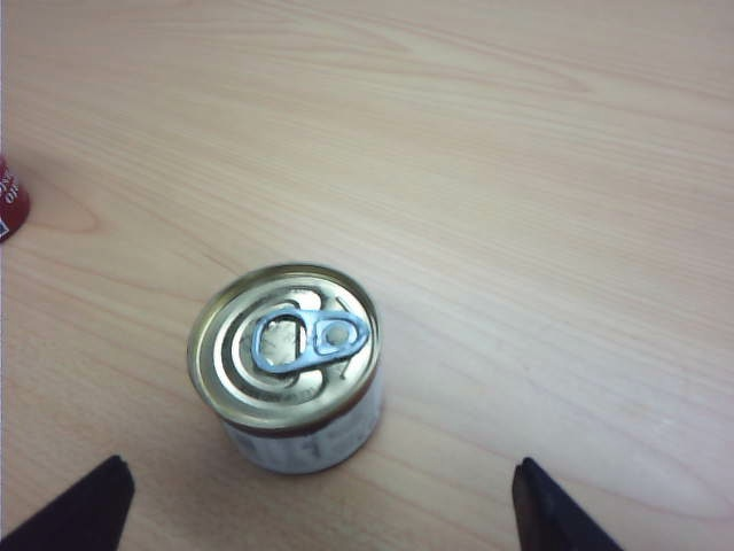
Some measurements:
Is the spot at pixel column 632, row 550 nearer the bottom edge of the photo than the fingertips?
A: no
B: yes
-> B
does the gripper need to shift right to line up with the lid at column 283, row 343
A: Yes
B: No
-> B
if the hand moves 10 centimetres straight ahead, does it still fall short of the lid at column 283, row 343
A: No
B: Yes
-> A
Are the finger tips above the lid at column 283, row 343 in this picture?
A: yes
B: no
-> B
